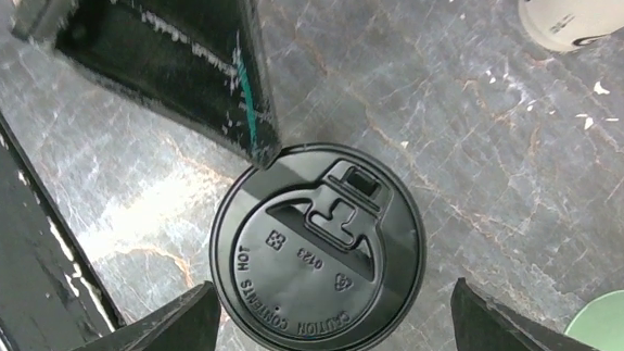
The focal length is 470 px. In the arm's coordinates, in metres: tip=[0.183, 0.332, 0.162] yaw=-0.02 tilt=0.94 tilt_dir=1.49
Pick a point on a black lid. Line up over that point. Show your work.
Black lid: at (317, 236)
Where the gripper would land: (329, 288)
Offset right in the image ~ -0.005 m
Offset up in the image ~ 0.020 m
Image right, in the arm's axes = (cos(yaw), sin(yaw)) = (cos(-0.02), sin(-0.02)) = (1.000, -0.020)
Image up, in the arm's axes = (-sin(yaw), cos(yaw)) = (0.020, 1.000)
Move = offset right * image right + offset up * image up = -0.005 * (1.000, -0.020) + 0.020 * (0.020, 1.000) = (-0.005, 0.020) m
Target = tip + move = (0.183, 0.332) + (-0.005, 0.020) = (0.178, 0.352) m
Length of the move = sqrt((-0.005)**2 + 0.020**2) = 0.021 m
Lined up to begin with (within 0.02 m)? 0.021 >= 0.02, so no
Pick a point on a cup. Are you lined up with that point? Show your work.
Cup: at (573, 10)
Where the gripper would land: (329, 288)
Offset right in the image ~ 0.143 m
Offset up in the image ~ 0.153 m
Image right, in the arm's axes = (cos(yaw), sin(yaw)) = (cos(-0.02), sin(-0.02)) = (1.000, -0.020)
Image up, in the arm's axes = (-sin(yaw), cos(yaw)) = (0.020, 1.000)
Move = offset right * image right + offset up * image up = 0.143 * (1.000, -0.020) + 0.153 * (0.020, 1.000) = (0.146, 0.150) m
Target = tip + move = (0.183, 0.332) + (0.146, 0.150) = (0.329, 0.482) m
Length of the move = sqrt(0.146**2 + 0.150**2) = 0.209 m
Lined up (within 0.02 m)? 0.209 >= 0.02, so no
